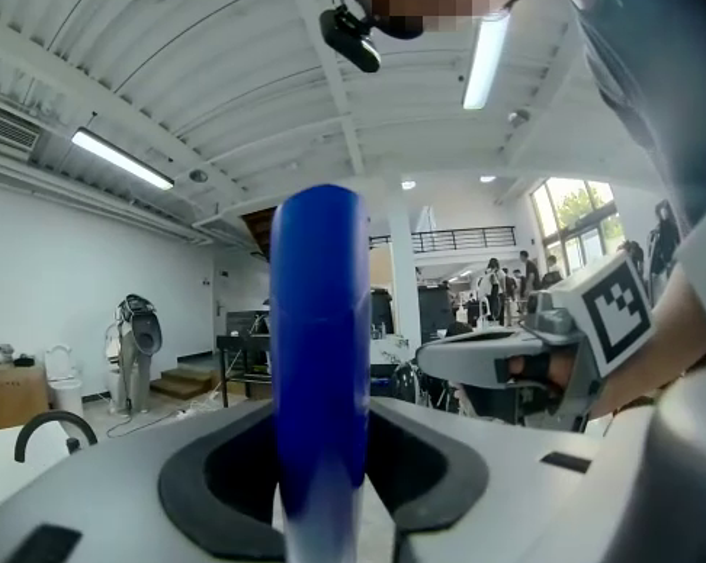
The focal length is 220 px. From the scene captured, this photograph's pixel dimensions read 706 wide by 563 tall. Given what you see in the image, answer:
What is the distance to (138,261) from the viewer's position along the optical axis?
89.95 inches

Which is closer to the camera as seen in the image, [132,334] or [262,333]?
[132,334]

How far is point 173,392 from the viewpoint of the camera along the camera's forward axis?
2012mm

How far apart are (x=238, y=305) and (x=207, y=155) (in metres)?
3.521

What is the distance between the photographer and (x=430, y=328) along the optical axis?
2.481 meters

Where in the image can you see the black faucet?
(47,417)

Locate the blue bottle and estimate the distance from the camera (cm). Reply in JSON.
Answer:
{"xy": [317, 367], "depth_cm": 5.6}

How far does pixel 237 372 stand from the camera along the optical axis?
7.800 feet

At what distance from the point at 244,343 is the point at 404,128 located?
9.062ft

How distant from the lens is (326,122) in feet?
5.365

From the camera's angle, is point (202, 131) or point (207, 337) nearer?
point (202, 131)

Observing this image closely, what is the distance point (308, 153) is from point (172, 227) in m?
2.292

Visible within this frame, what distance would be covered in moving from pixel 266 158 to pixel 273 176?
0.350 metres

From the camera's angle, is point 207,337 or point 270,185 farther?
point 207,337

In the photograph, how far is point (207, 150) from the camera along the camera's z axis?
186.0 cm

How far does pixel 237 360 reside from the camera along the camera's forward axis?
97.07 inches

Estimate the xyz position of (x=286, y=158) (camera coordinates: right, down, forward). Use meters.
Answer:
(-0.727, -1.438, 2.301)

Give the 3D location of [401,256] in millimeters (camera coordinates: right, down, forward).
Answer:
(526, -277, 2373)

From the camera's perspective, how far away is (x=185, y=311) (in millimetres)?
3110
